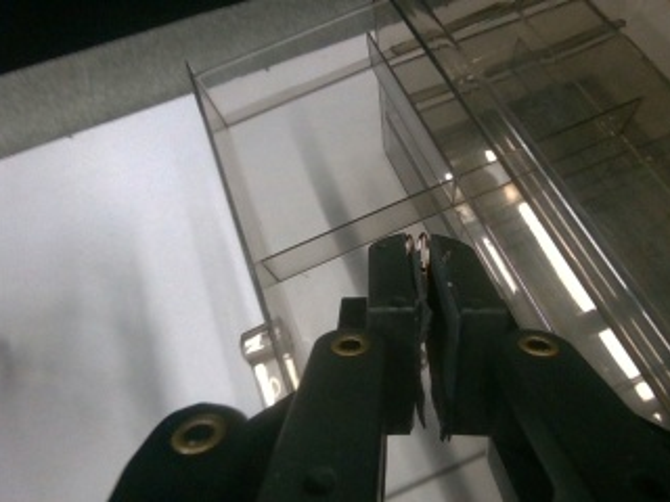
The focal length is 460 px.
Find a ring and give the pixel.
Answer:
[417,245]

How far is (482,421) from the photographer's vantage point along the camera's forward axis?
7.7 cm

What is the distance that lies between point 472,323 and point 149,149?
0.253m

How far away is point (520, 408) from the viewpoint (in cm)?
6.0

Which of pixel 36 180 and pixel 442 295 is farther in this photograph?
pixel 36 180

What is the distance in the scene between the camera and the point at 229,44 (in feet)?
3.763

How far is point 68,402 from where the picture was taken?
8.61 inches

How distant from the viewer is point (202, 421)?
0.200ft

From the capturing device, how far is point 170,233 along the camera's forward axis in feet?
0.820

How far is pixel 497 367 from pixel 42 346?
9.27 inches

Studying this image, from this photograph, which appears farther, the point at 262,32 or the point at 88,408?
the point at 262,32

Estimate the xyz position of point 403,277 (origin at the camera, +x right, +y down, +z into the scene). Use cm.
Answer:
(1.3, 0.5, 8.6)

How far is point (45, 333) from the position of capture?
23.6cm

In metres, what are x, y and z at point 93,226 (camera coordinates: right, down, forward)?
(-0.131, -0.013, 0.259)

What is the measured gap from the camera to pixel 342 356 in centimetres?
6.8

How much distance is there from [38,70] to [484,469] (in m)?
1.417

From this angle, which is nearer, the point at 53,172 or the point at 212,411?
the point at 212,411

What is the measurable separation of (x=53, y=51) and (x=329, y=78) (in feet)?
3.814
